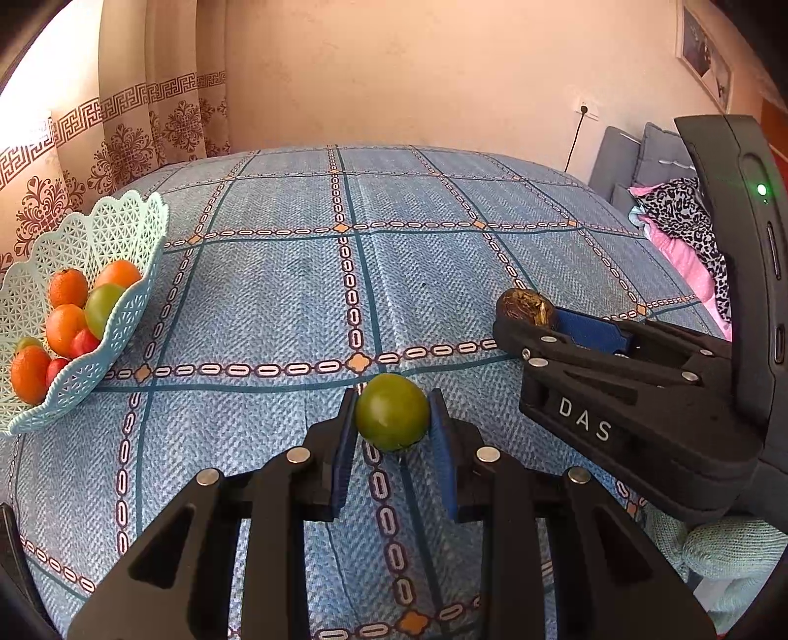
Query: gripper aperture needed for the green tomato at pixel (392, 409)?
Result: 28 mm
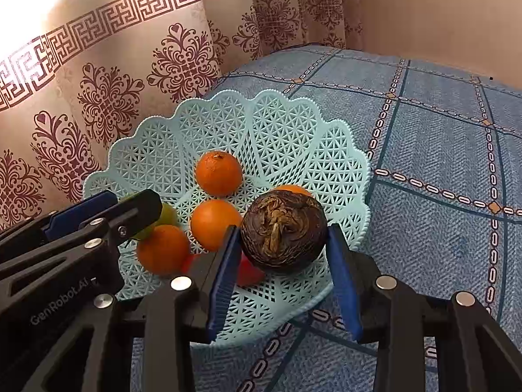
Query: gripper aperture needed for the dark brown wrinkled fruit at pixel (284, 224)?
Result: 37 mm
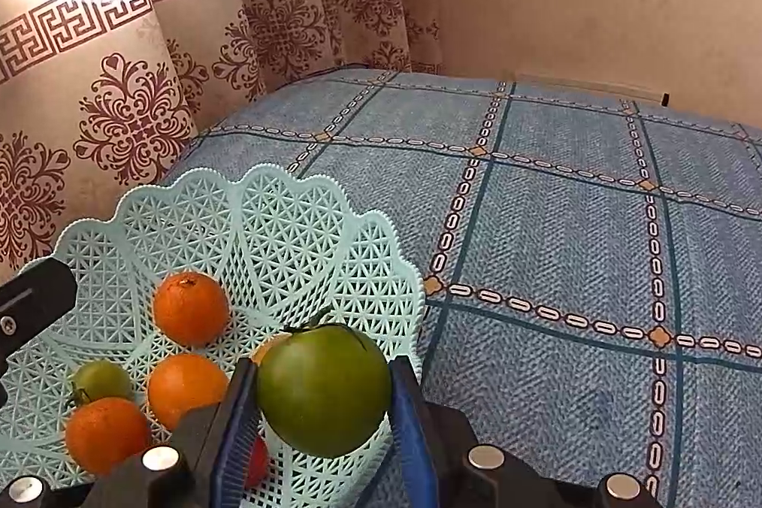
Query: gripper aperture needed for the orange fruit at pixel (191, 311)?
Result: 38 mm
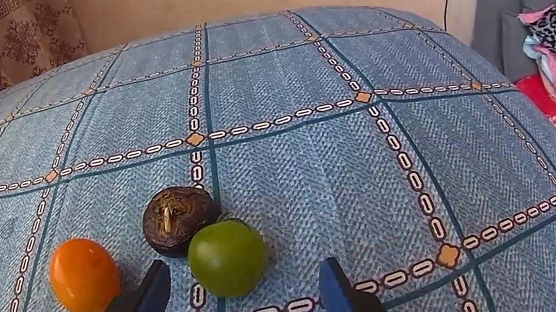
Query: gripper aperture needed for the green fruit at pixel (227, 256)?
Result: 34 mm
